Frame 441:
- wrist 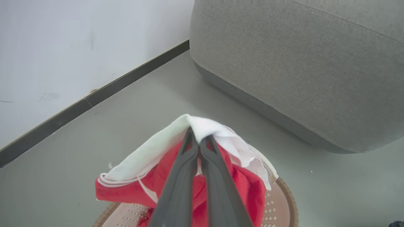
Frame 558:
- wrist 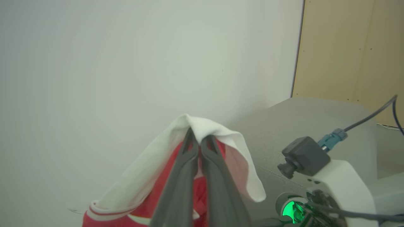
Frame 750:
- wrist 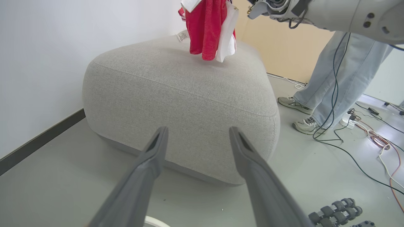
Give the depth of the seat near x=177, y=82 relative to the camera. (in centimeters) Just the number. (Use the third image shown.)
36.4

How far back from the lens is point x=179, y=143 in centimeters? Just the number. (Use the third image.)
39.2

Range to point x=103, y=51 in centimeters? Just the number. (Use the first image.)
46.8

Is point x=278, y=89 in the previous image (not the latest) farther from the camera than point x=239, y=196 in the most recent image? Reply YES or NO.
YES.

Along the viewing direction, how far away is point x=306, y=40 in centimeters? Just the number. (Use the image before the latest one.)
156.7

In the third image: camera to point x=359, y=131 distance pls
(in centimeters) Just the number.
115.3

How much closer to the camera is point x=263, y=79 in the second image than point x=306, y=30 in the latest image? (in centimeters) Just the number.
26.2

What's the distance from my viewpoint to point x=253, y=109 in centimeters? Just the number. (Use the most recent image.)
35.4

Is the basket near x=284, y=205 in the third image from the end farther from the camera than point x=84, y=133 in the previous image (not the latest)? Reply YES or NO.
NO.

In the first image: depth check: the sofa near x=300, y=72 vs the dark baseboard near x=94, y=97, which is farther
dark baseboard

